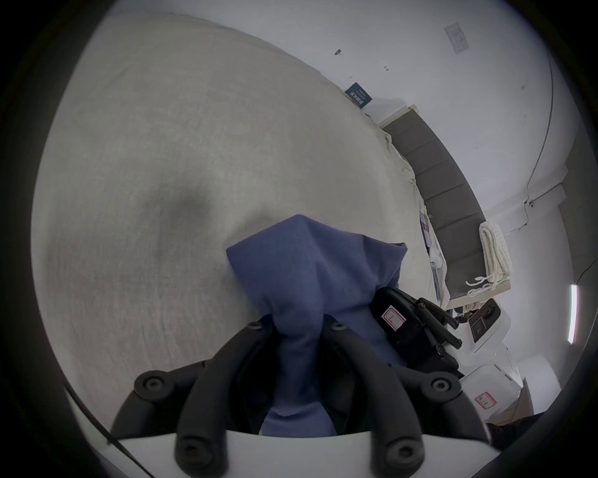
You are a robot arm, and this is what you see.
From the spot at pixel (361,171), how far is the spot at pixel (384,177)? I need it in inches.
Answer:
The spot at pixel (384,177) lies at a distance from the spot at pixel (361,171) of about 6.8 in.
Tell me the distance between the camera and the spot at pixel (153,221). I need it in inches.
Answer:
The spot at pixel (153,221) lies at roughly 3.3 in from the camera.
Need the farther of the spot at pixel (211,258) and the spot at pixel (384,177) from the camera.
Answer:
Between the spot at pixel (211,258) and the spot at pixel (384,177), the object deeper in the scene is the spot at pixel (384,177).
Check which of the spot at pixel (361,171) and the spot at pixel (176,235) is farther from the camera.
Answer:
Of the spot at pixel (361,171) and the spot at pixel (176,235), the more distant from the viewpoint is the spot at pixel (361,171).
Measure the straight-line distance from the spot at pixel (179,316) to the spot at pixel (284,187). I need it in inches.
Answer:
In the real scene, the spot at pixel (179,316) and the spot at pixel (284,187) are separated by 5.5 in, point to point.
What is the distance between the camera and the spot at pixel (179,316)? I need it in inches.
Answer:
The spot at pixel (179,316) lies at roughly 3.1 in from the camera.
Is the spot at pixel (284,187) less than 3 in from the camera? (yes/no)
Answer:
No.
